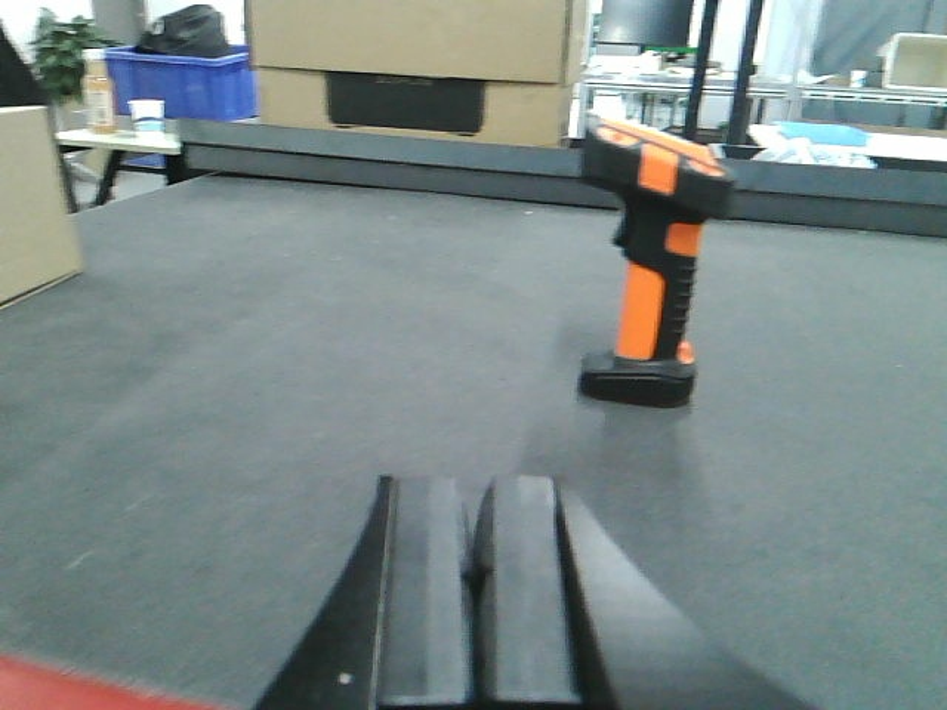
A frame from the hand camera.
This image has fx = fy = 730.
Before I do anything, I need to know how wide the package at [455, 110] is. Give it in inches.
approx. 3 in
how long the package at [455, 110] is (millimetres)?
approx. 474 mm
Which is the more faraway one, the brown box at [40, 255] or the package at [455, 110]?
the package
